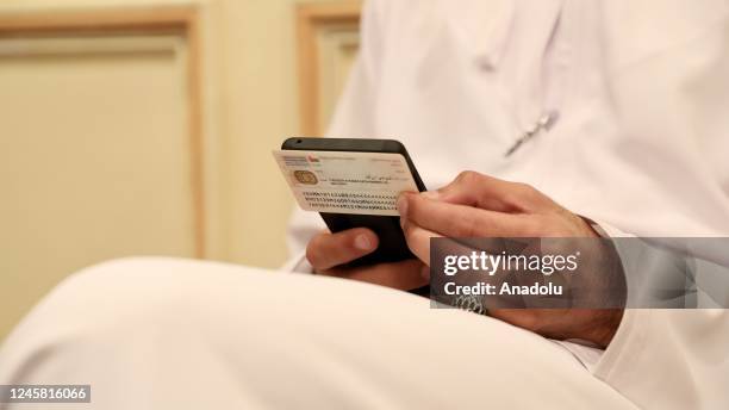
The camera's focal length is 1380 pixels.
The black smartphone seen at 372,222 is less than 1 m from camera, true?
yes
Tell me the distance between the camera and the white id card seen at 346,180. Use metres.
0.820
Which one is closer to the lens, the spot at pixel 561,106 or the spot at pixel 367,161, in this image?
spot at pixel 367,161
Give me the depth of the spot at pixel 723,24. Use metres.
0.897
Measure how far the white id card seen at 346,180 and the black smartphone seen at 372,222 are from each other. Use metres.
0.053
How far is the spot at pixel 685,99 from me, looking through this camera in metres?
0.883
